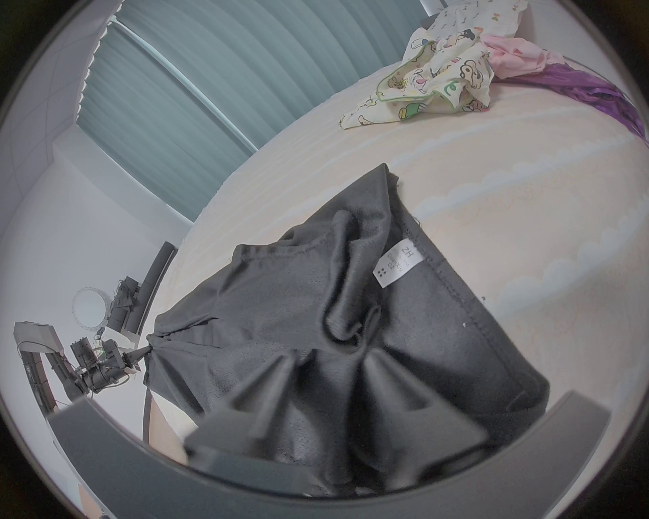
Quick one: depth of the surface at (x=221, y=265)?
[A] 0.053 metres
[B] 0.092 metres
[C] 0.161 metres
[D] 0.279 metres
D
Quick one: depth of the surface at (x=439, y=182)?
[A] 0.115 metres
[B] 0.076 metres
A
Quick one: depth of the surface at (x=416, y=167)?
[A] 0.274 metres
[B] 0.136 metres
B
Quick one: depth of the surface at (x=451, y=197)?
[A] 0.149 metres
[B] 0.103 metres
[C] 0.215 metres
B
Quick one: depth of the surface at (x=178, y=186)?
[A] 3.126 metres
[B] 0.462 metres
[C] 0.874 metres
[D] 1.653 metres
D
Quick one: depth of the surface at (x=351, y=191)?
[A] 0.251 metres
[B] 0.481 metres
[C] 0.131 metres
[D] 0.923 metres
C
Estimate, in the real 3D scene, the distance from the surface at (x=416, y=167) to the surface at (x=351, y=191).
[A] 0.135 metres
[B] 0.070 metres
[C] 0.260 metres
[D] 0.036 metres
B
